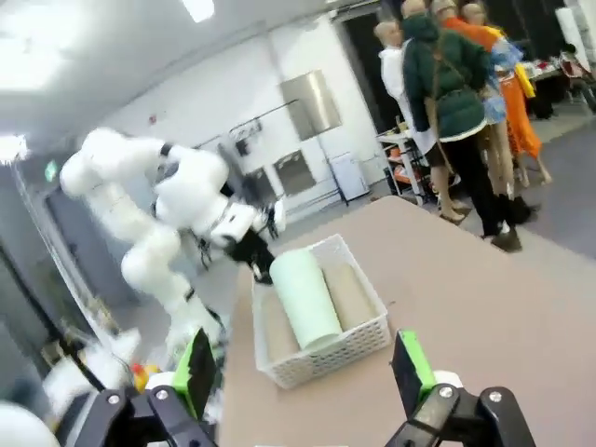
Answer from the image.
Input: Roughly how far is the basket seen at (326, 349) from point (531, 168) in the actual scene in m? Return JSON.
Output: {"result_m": 3.20}
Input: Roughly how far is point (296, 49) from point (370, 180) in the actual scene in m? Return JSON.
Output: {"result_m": 1.90}
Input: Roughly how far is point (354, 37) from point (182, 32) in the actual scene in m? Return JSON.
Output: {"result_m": 2.14}
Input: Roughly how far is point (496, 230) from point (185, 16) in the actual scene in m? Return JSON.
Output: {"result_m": 3.03}
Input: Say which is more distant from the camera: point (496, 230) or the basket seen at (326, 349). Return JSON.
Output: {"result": "point (496, 230)"}
